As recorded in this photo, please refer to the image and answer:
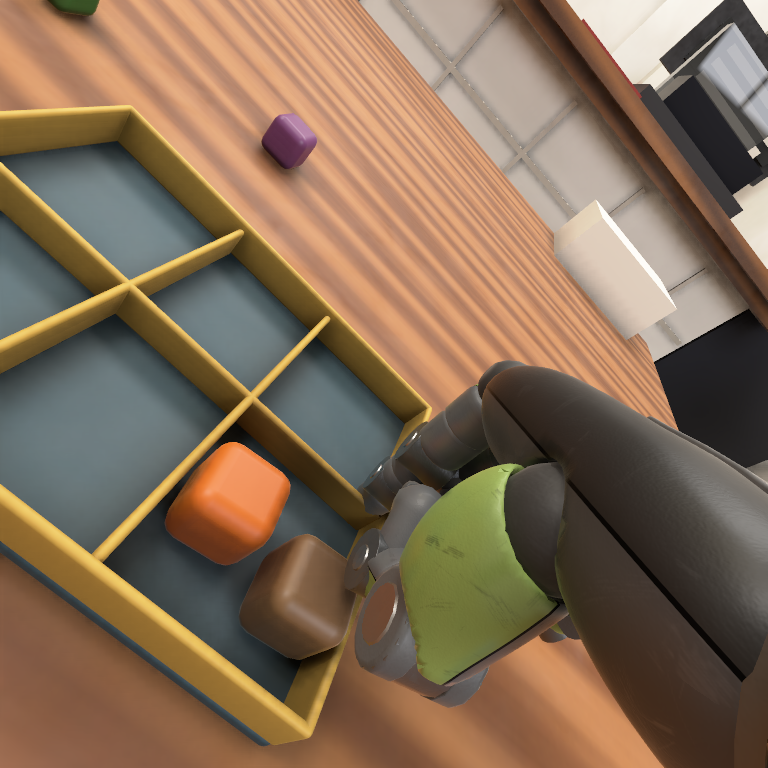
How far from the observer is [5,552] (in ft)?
0.38

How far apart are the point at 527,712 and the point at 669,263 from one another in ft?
3.87

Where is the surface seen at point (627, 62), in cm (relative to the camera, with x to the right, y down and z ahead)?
(145.9, -192.7, 291.0)

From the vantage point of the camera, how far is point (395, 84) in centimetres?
68.7

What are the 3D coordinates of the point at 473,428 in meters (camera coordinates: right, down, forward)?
(0.026, 0.013, 0.143)

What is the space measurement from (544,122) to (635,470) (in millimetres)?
1189

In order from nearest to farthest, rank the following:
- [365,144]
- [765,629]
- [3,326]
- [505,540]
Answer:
[765,629] < [505,540] < [3,326] < [365,144]

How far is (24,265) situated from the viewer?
154mm

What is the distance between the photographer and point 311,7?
0.60 m

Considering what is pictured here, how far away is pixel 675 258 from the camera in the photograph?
112.3 cm

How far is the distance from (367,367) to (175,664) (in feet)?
0.48

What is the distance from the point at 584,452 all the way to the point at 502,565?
24 millimetres

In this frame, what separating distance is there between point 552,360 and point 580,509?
448 millimetres

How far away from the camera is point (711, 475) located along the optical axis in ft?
0.23

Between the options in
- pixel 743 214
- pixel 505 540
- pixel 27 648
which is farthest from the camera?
pixel 743 214

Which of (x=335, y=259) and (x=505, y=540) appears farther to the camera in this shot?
(x=335, y=259)

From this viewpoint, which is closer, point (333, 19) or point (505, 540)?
point (505, 540)

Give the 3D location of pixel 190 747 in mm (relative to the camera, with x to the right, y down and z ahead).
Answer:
(-49, 91, 122)

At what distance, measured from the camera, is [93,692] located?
0.378 ft

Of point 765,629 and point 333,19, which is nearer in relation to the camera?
point 765,629

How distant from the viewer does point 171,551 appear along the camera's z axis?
0.454ft

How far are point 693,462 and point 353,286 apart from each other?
0.25 metres

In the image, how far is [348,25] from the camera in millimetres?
684
